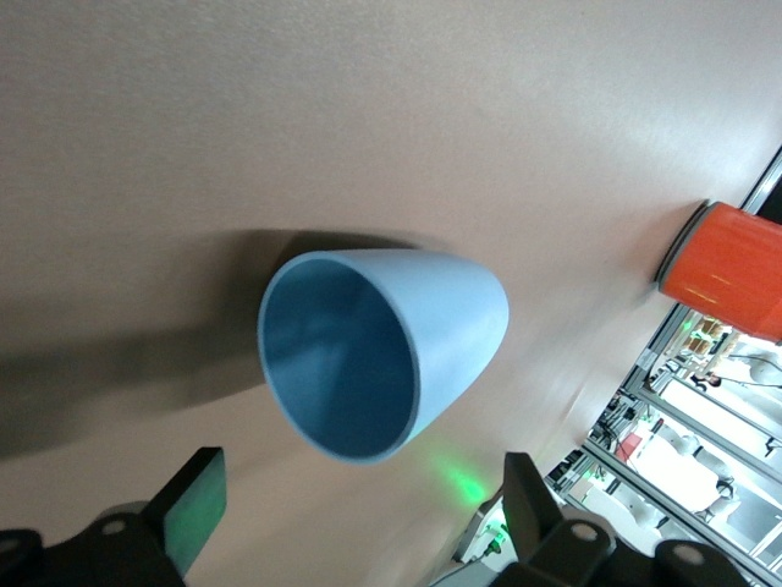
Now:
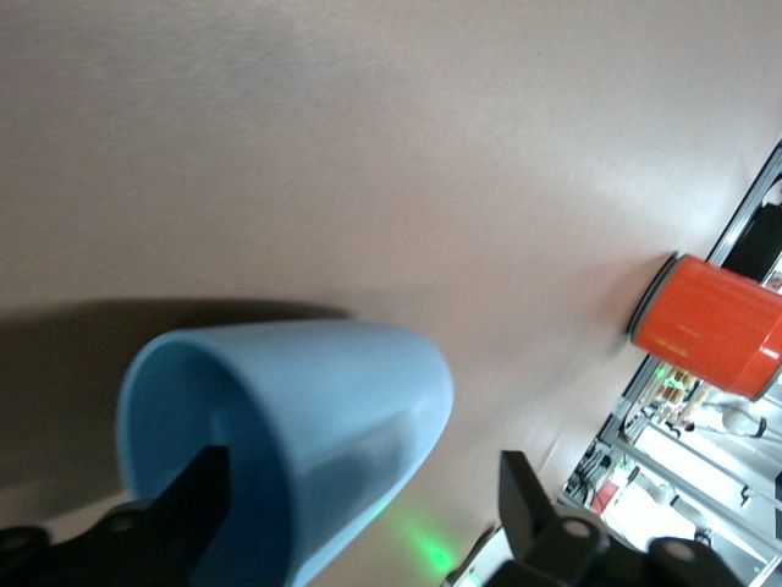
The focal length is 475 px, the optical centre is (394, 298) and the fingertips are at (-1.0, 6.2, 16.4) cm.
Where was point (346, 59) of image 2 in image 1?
[430, 30]
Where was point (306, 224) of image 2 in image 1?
[393, 170]
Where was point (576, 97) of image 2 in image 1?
[614, 50]
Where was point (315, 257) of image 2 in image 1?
[398, 198]
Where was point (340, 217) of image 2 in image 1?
[417, 164]
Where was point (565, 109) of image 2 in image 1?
[604, 62]
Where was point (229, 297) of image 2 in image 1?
[336, 230]
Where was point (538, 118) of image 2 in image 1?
[580, 71]
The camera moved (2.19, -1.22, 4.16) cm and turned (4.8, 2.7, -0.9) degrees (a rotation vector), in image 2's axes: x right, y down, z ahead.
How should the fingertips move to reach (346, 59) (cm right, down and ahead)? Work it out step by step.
Same point in image 1: (430, 30)
Lens distortion: small
Without the rotation = (430, 30) rotated by (-4.8, -2.7, 0.9) degrees = (410, 81)
Parallax in x = 410 - 346 = 64 px
Pixels from centre = 410 - 394 = 16 px
Depth = (focal length * move right - pixels from centre * move ahead) / parallax = (475 * 2.19 - 16 * 4.16) / 64 = (1040.25 - 66.56) / 64 = 973.69 / 64 = 15.2 cm
Right of the camera = (x - centre x) * depth / focal length = (346 - 394) * 15.2 / 475 = -1.5 cm
Down from the camera = (y - centre y) * depth / focal length = (59 - 298) * 15.2 / 475 = -7.6 cm
From the fingertips = (right, down, depth) - fingertips = (-1.5, -7.6, 15.2) - (-1.0, 6.2, 16.4) = (-0.5, -13.8, -1.2) cm
Is that point where the fingertips would close? no
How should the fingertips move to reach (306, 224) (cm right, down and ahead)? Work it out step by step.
Same point in image 1: (393, 170)
Lens distortion: small
Without the rotation = (393, 170) rotated by (-4.8, -2.7, 0.9) degrees = (372, 212)
Parallax in x = 372 - 306 = 66 px
Pixels from centre = 372 - 394 = -22 px
Depth = (focal length * move right - pixels from centre * move ahead) / parallax = (475 * 2.19 - (-22) * 4.16) / 66 = (1040.25 - (-91.52)) / 66 = 1131.77 / 66 = 17.1 cm
Right of the camera = (x - centre x) * depth / focal length = (306 - 394) * 17.1 / 475 = -3.2 cm
Down from the camera = (y - centre y) * depth / focal length = (224 - 298) * 17.1 / 475 = -2.7 cm
From the fingertips = (right, down, depth) - fingertips = (-3.2, -2.7, 17.1) - (-1.0, 6.2, 16.4) = (-2.2, -8.9, 0.7) cm
Is that point where the fingertips would close? no
